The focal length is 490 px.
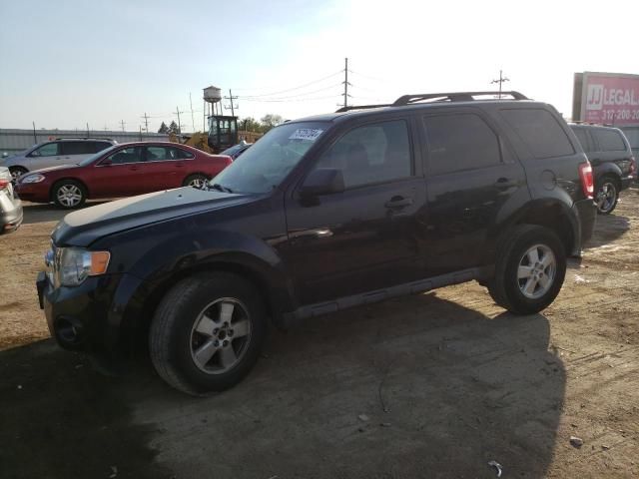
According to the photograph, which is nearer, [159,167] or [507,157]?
[507,157]

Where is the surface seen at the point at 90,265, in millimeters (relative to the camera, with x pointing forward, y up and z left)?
(2934, -158, 1370)

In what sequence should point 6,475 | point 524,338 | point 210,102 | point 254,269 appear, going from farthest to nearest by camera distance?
point 210,102, point 524,338, point 254,269, point 6,475

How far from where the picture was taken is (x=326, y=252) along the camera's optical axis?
3479 millimetres

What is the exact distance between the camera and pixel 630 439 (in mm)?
2691

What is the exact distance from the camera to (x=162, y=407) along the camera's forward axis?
3156 millimetres

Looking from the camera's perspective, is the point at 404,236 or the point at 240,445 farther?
the point at 404,236

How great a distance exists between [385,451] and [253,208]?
1705mm

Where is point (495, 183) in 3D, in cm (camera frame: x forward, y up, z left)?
(413, 47, -148)

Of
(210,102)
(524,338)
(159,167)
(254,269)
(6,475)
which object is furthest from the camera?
(210,102)

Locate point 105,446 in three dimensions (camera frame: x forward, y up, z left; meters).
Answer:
(2.76, -1.16, 1.20)

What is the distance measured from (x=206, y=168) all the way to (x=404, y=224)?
942 centimetres

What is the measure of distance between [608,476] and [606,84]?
2565 cm

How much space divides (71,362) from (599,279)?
5.46m

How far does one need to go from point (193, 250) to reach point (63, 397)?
1380 mm

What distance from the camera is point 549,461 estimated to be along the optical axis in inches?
99.0

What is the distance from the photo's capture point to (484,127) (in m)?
4.23

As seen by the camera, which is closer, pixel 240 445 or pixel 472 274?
pixel 240 445

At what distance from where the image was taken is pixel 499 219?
4156mm

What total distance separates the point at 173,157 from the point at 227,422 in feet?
33.6

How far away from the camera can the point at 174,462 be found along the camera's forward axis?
2.61 m

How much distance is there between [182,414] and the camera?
10.1 feet

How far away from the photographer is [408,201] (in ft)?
12.3
